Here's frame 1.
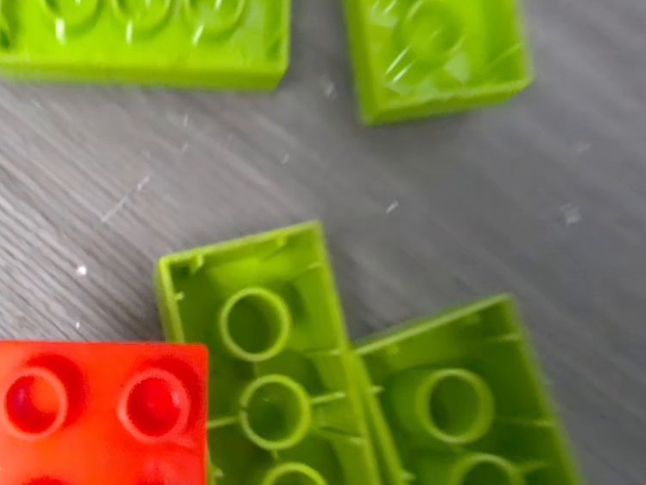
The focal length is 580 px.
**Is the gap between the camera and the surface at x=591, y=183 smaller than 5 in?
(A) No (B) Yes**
(A) No

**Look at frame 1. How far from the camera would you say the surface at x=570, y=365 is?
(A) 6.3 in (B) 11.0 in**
(A) 6.3 in

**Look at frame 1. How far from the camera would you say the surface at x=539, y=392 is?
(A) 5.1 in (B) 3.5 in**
(A) 5.1 in

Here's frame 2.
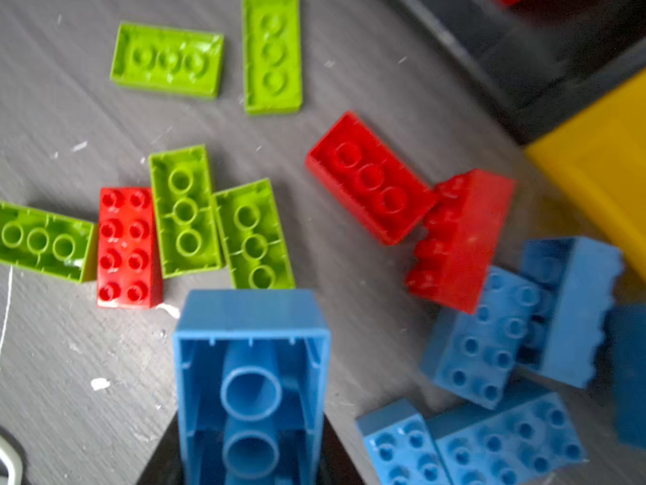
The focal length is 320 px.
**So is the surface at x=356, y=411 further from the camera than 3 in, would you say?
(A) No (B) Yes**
(B) Yes

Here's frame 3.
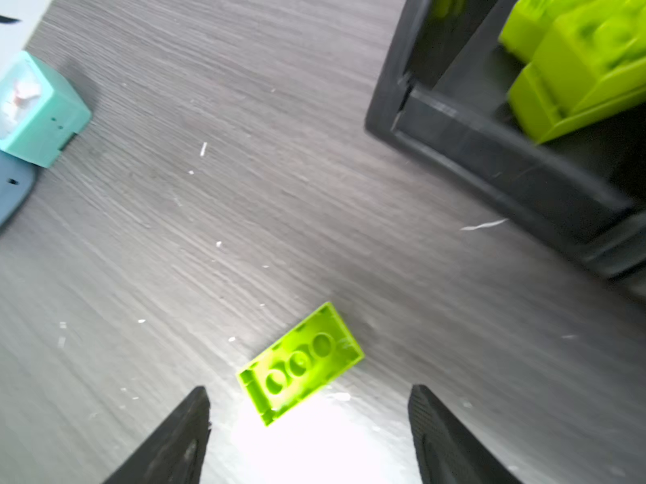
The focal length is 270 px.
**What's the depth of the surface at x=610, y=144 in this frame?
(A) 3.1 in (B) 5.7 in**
(B) 5.7 in

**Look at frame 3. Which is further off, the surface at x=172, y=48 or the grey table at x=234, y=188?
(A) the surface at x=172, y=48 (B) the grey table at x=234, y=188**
(A) the surface at x=172, y=48

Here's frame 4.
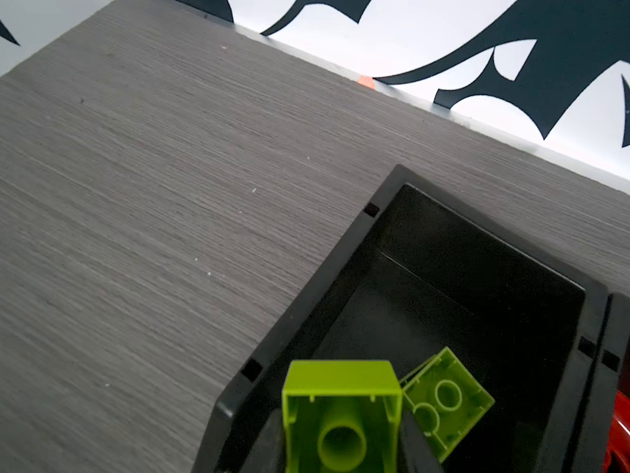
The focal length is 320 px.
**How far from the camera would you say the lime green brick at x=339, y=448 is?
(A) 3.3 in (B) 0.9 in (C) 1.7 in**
(A) 3.3 in

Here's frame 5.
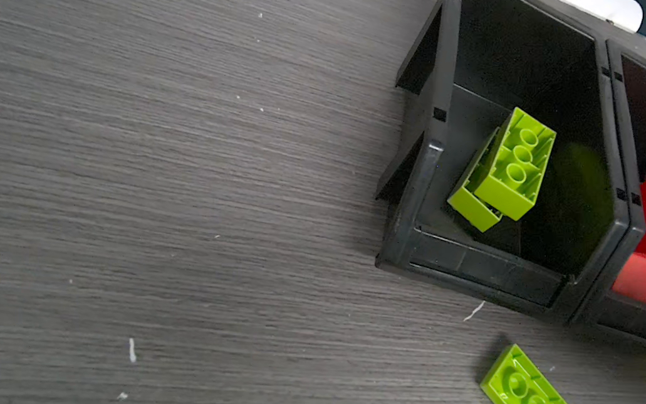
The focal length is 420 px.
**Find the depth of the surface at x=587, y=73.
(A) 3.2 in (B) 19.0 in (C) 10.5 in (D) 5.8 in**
(C) 10.5 in

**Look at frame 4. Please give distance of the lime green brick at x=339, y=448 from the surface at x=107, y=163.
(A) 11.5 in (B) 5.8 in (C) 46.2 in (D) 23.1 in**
(A) 11.5 in

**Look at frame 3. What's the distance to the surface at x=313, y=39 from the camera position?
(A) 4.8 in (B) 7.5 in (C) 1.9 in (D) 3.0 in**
(B) 7.5 in

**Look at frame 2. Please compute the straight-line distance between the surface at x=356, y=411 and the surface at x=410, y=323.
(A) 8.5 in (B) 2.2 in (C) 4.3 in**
(B) 2.2 in

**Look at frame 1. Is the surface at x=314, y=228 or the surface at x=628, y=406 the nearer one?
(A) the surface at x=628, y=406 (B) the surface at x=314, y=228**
(B) the surface at x=314, y=228

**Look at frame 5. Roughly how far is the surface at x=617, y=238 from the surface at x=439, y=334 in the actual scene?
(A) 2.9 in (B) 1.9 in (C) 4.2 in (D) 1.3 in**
(C) 4.2 in

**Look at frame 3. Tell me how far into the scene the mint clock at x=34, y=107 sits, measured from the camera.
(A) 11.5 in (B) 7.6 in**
(B) 7.6 in

